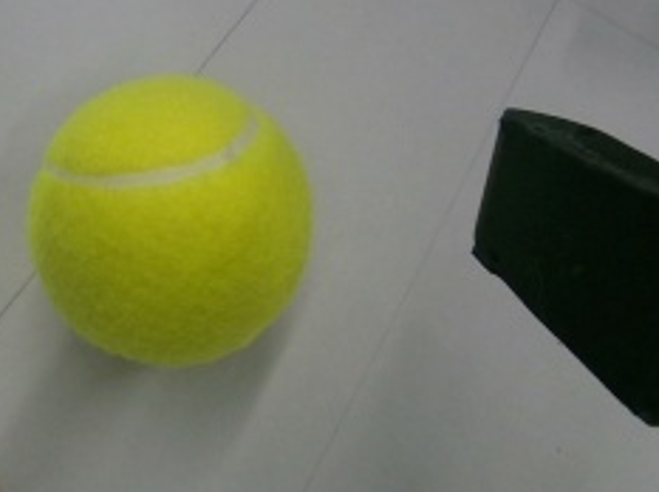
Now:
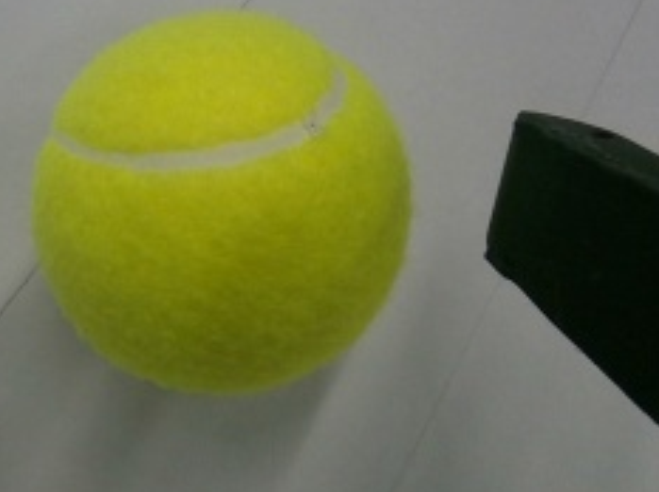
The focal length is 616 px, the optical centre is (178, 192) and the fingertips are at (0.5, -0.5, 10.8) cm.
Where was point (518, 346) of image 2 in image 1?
[426, 340]
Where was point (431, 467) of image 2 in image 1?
[355, 438]
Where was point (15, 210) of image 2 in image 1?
[13, 233]
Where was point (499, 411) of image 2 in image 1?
[411, 393]
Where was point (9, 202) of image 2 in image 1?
[8, 226]
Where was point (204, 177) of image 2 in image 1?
[151, 190]
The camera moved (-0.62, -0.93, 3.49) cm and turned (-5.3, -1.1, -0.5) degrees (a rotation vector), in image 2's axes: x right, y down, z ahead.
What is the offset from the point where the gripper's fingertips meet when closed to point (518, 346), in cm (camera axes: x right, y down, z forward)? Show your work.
Same point in image 1: (426, 340)
Lens distortion: small
Without the rotation = (426, 340) rotated by (5.3, 1.1, 0.5) degrees = (434, 284)
Disparity in x = 434 - 518 = -84 px
Pixels from centre = 434 - 178 = 256 px
Depth = (focal length * move right - pixels from centre * move ahead) / disparity = (616 * (-0.62) - 256 * 3.49) / (-84) = (-381.92 - 893.44) / (-84) = -1275.36 / (-84) = 15.2 cm
Right of the camera = (x - centre x) * depth / focal length = (518 - 178) * 15.2 / 616 = 8.4 cm
Down from the camera = (y - centre y) * depth / focal length = (346 - 192) * 15.2 / 616 = 3.8 cm
From the fingertips = (right, down, depth) - fingertips = (8.4, 3.8, 15.2) - (0.5, -0.5, 10.8) = (7.9, 4.3, 4.4) cm
Is that point where the fingertips would close? no
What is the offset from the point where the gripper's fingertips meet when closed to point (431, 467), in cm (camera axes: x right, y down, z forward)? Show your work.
Same point in image 1: (355, 438)
Lens distortion: small
Without the rotation = (355, 438) rotated by (5.3, 1.1, 0.5) degrees = (360, 377)
Disparity in y = 377 - 467 = -90 px
Pixels from centre = 377 - 192 = 185 px
Depth = (focal length * move down - pixels from centre * move ahead) / disparity = (616 * (-0.93) - 185 * 3.49) / (-90) = (-572.88 - 645.65) / (-90) = -1218.53 / (-90) = 13.5 cm
Right of the camera = (x - centre x) * depth / focal length = (431 - 178) * 13.5 / 616 = 5.5 cm
Down from the camera = (y - centre y) * depth / focal length = (467 - 192) * 13.5 / 616 = 6.0 cm
From the fingertips = (right, down, depth) - fingertips = (5.5, 6.0, 13.5) - (0.5, -0.5, 10.8) = (5.0, 6.5, 2.7) cm
Is that point where the fingertips would close? no
